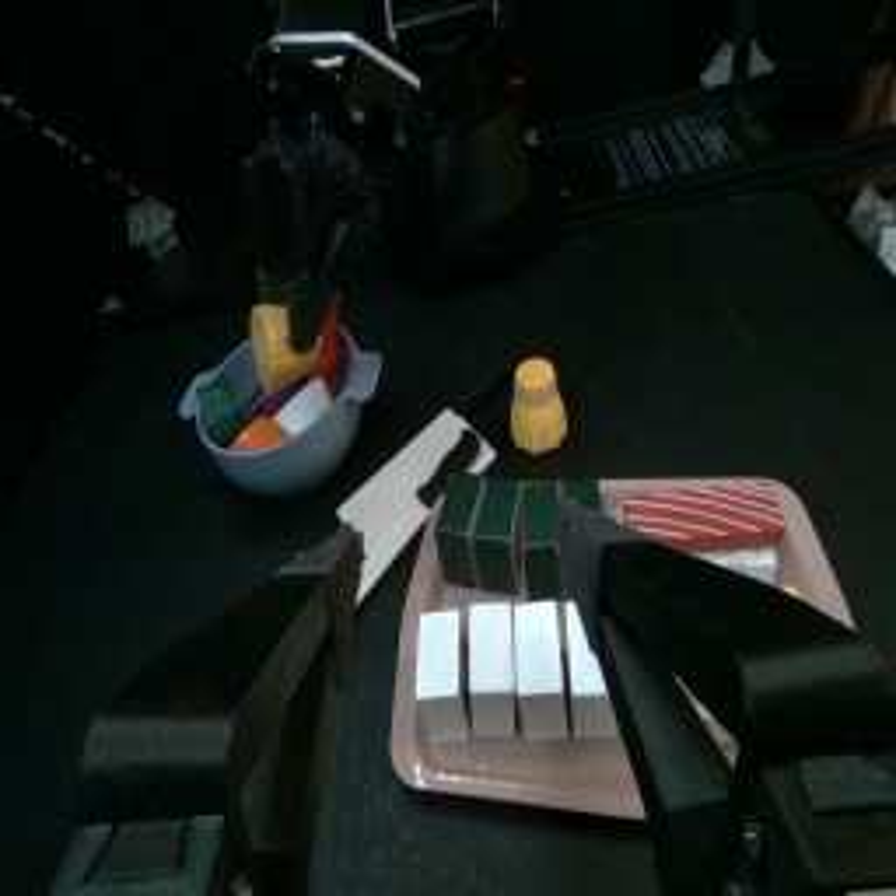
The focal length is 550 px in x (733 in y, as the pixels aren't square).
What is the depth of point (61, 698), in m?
0.355
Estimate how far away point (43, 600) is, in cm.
41.1
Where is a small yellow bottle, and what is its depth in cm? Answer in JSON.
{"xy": [537, 404], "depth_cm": 37.3}
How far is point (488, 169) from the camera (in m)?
0.514
